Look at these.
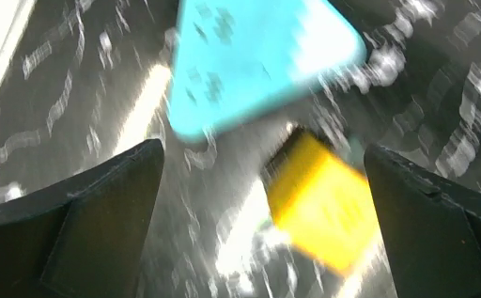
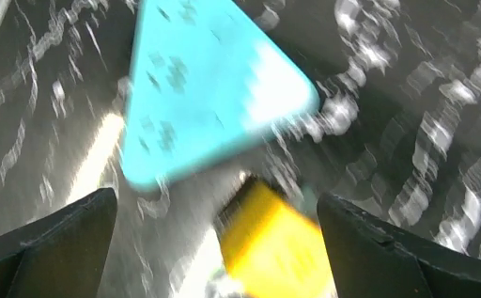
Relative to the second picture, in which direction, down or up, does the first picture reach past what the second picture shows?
down

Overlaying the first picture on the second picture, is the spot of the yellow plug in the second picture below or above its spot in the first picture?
below

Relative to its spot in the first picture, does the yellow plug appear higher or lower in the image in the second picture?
lower

